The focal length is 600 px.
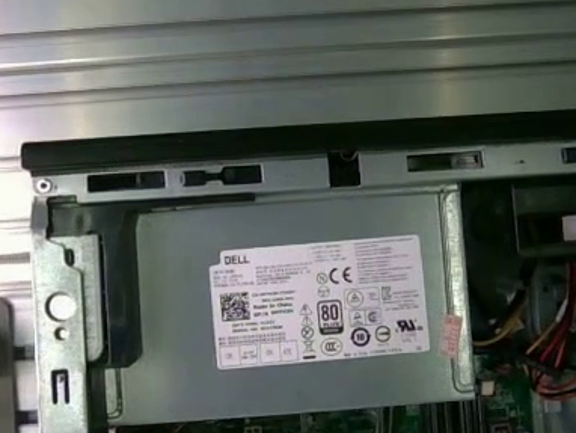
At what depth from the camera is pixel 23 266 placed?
0.359m

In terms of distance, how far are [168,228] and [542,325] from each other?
0.860ft

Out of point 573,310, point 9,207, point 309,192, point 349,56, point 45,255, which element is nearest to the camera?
point 45,255

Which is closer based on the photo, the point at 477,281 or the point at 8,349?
the point at 8,349

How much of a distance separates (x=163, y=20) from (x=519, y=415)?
0.329 m

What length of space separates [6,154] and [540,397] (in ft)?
1.198

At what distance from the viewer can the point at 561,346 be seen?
33.1 cm

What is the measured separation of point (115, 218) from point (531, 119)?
0.151 metres

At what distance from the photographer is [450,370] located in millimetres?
221

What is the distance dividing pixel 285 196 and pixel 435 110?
21.3 cm

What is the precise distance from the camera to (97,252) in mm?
197

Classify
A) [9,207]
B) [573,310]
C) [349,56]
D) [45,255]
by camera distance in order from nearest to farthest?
[45,255] → [573,310] → [9,207] → [349,56]

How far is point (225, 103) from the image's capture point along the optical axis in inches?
15.05

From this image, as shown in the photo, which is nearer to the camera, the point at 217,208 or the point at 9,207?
the point at 217,208

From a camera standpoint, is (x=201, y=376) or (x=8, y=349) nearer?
(x=201, y=376)

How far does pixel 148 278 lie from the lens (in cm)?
21.1

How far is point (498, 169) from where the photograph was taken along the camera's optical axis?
220 mm

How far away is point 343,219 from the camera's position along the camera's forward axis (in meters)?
0.220

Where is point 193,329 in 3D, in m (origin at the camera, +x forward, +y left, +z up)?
(0.211, 0.034, -0.041)

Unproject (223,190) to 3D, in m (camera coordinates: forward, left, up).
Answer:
(0.207, 0.023, 0.009)

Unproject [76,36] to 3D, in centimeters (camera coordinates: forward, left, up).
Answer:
(37.5, 13.6, 11.5)

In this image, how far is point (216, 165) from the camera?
0.680ft

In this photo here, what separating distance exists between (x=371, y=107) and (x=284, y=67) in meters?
0.062
